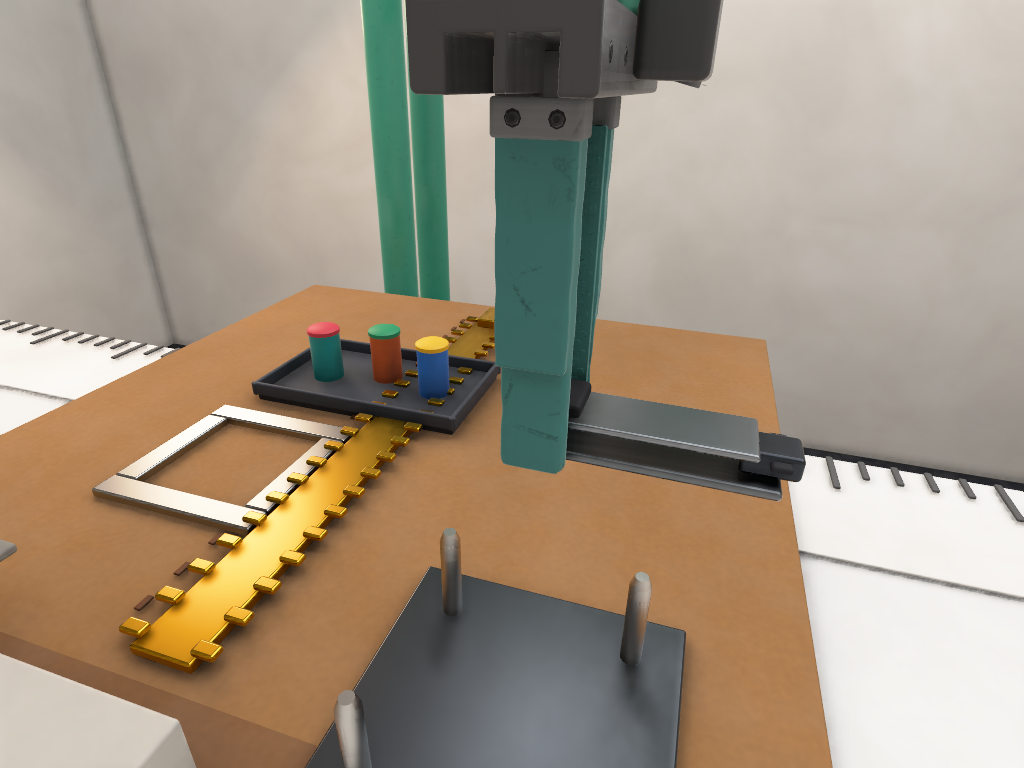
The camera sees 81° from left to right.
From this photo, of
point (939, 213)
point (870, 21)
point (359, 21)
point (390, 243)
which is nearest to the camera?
point (390, 243)

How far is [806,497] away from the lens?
0.502 meters

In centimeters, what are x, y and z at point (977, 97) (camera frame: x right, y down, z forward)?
(113.9, -70.1, 146.2)

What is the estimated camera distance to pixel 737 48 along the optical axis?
156.9 centimetres

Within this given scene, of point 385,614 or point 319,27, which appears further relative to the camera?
point 319,27

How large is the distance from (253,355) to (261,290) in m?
1.833

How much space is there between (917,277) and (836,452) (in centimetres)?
59.7

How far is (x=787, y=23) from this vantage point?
1515mm

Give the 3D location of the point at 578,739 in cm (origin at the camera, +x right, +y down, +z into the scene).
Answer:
(3.3, 17.8, 29.9)

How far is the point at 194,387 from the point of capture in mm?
650

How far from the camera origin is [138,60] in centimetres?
212.4

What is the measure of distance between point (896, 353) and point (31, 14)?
2.917 meters

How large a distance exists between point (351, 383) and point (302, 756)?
1.319ft

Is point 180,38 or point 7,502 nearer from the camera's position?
point 7,502

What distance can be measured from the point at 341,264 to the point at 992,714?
2189mm

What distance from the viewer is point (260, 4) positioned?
6.252 feet

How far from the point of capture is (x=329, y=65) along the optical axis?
1921 millimetres

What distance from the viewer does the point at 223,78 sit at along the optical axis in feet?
6.736

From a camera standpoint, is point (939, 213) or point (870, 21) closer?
point (870, 21)

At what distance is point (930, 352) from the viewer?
173.7 centimetres

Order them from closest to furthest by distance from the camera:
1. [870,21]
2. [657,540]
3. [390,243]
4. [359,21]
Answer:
1. [657,540]
2. [390,243]
3. [870,21]
4. [359,21]

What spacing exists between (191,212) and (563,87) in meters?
2.609

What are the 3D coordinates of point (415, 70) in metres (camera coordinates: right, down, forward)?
(-0.023, -0.074, 0.142)
